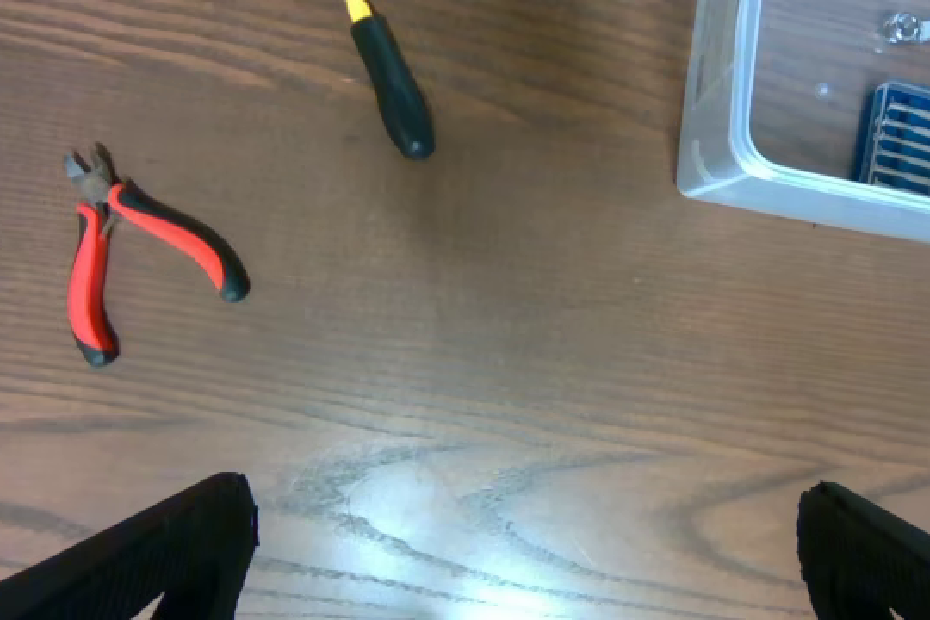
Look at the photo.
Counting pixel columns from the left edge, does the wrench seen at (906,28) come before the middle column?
no
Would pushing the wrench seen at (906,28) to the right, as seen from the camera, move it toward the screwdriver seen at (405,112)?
no
